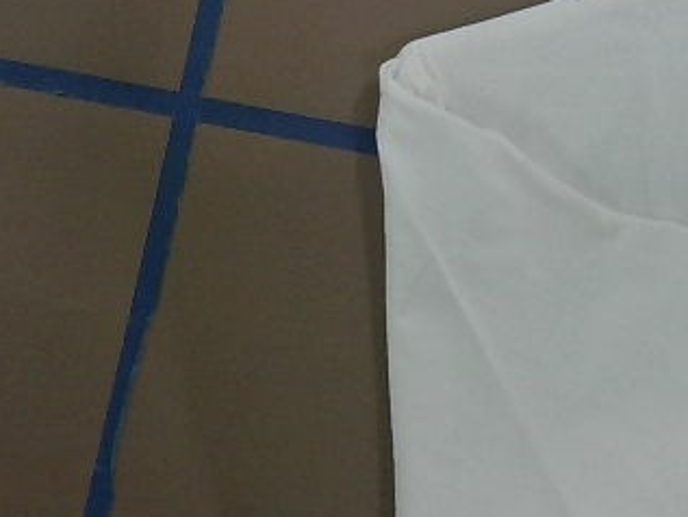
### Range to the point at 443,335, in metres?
Looks like 0.37 m.

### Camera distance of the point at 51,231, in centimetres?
I'd estimate 38 cm.

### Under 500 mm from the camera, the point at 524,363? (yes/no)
Yes.

